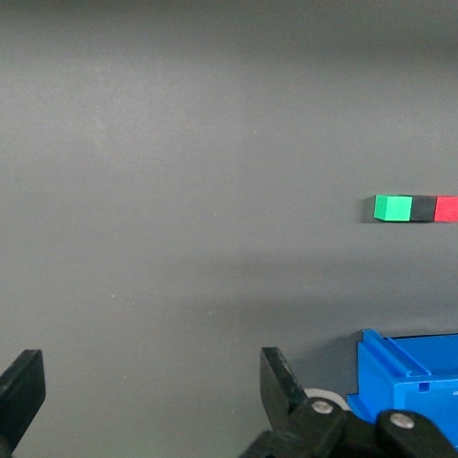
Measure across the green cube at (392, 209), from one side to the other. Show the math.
True size ≈ 3.6 cm
Edges: (392, 221), (393, 196)
Size in the image = √((393 - 392)² + (221 - 196)²) = 25 px
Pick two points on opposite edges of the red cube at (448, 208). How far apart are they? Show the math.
True size ≈ 3.8 cm
Edges: (448, 196), (448, 221)
Size in the image = 221 - 196 = 25 px
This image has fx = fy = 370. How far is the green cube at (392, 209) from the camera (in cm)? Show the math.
Depth = focal length × true size / size in the image = 370 × 3.6 / 25 = 53.3 cm
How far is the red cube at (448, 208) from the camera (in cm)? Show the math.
Depth = focal length × true size / size in the image = 370 × 3.8 / 25 = 56.2 cm
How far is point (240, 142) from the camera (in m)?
0.55
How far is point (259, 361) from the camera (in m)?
0.61
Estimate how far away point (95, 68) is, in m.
0.54
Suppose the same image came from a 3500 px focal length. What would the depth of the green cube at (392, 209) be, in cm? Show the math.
Depth = focal length × true size / size in the image = 3500 × 3.6 / 25 = 504.0 cm
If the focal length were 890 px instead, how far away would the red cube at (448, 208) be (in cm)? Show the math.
Depth = focal length × true size / size in the image = 890 × 3.8 / 25 = 135.3 cm
